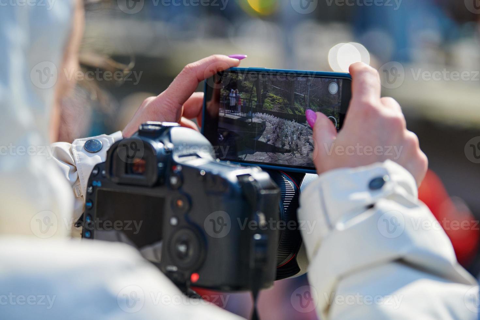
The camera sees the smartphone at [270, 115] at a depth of 73 cm.
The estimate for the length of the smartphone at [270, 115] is 16 cm.
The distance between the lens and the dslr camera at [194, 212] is 57 cm.
